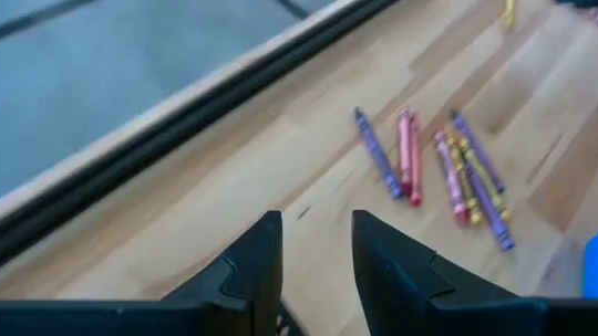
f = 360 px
The distance between the lens and the spot at pixel (153,241) is 24.8cm.
Straight-line distance, the spot at pixel (404,14) to the spot at pixel (153,241): 36.7cm.
Of the spot at pixel (441,63) and the spot at pixel (245,126), the shallower in depth is the spot at pixel (245,126).
The distance from the camera to the spot at pixel (251,199) is 27.7cm.
